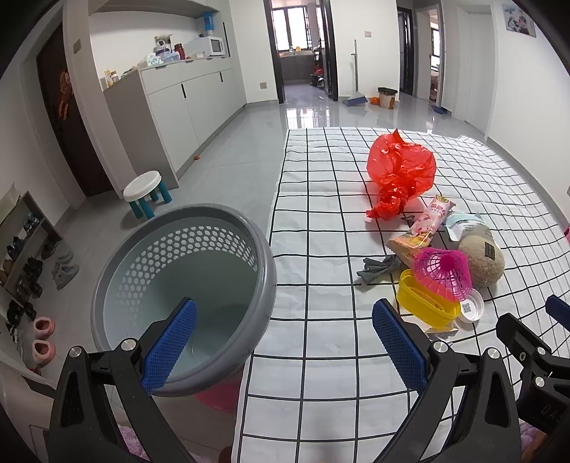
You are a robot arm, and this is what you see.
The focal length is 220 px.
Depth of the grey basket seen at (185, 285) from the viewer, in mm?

386

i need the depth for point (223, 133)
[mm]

1957

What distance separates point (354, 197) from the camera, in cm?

31.9

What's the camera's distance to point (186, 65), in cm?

113.4

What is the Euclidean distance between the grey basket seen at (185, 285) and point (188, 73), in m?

1.657

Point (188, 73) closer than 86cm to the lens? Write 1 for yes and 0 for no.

0

